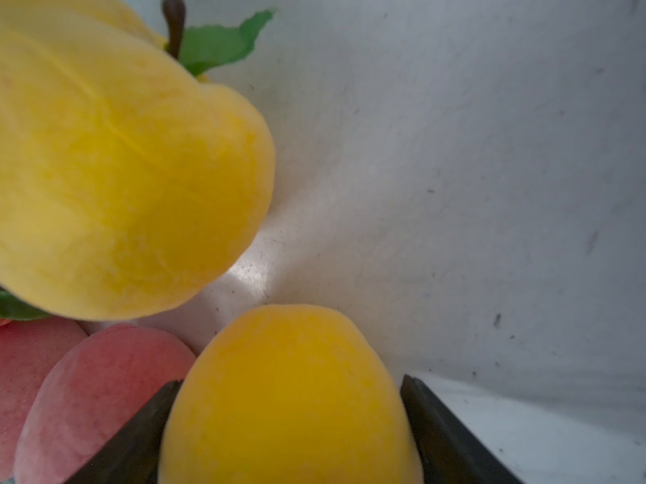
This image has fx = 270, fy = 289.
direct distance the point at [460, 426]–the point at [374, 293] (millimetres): 43
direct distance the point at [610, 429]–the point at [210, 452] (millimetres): 122
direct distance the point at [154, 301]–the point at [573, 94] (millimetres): 112
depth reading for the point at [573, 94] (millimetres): 75
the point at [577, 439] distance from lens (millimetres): 101
